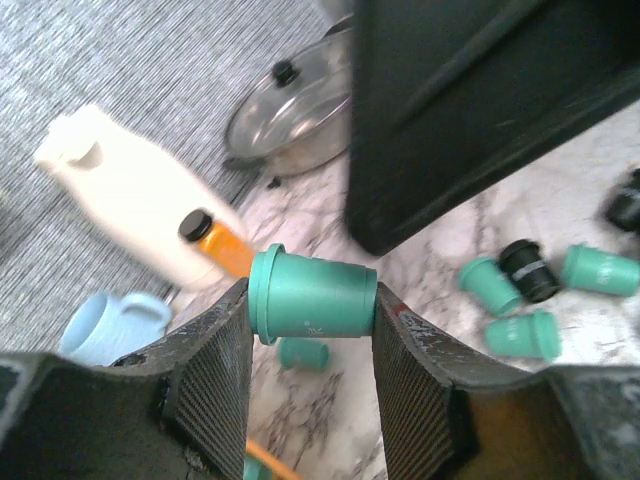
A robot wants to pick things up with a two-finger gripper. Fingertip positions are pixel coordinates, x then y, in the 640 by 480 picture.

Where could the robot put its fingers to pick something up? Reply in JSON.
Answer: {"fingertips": [[484, 365], [569, 316]]}

